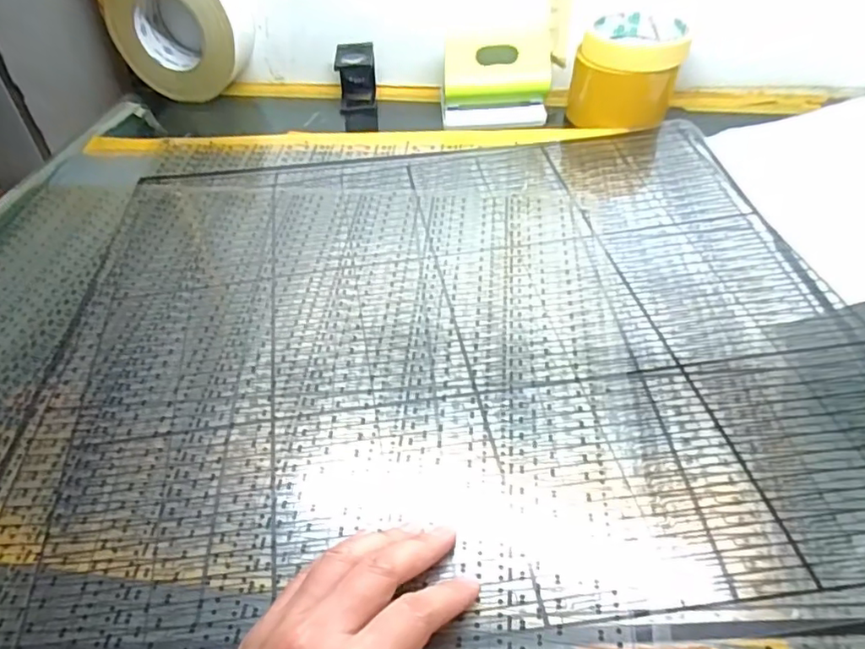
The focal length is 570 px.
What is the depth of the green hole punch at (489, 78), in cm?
54.4
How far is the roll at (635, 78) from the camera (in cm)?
51.9
